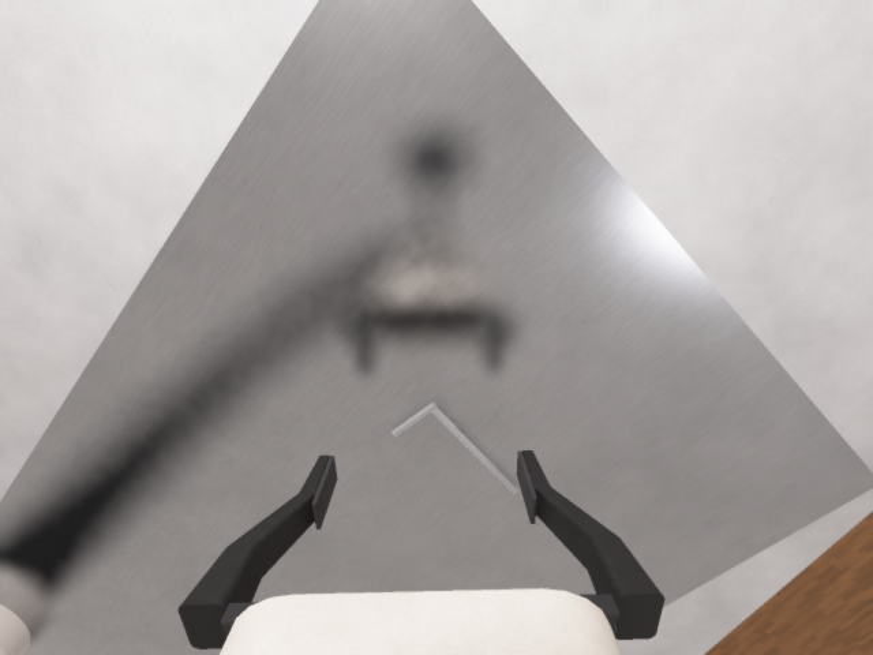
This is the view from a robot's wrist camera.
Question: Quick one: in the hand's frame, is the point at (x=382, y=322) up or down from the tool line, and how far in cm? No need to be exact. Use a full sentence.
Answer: In the end effector's frame, the point at (x=382, y=322)'s up/down displacement from the approach line is 5 cm up.

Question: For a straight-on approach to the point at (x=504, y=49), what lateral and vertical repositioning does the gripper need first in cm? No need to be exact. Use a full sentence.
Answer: The gripper is lined up with the point at (x=504, y=49) once it moves 3 cm to the right and 17 cm up.

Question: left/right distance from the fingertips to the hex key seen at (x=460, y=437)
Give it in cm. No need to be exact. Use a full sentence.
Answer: Measured left/right from the fingertips, the hex key seen at (x=460, y=437) sits 2 cm to the right.

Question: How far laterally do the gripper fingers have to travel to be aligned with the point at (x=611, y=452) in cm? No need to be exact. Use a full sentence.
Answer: With respect to the gripper tips, the lateral displacement of the point at (x=611, y=452) is 11 cm to the right.

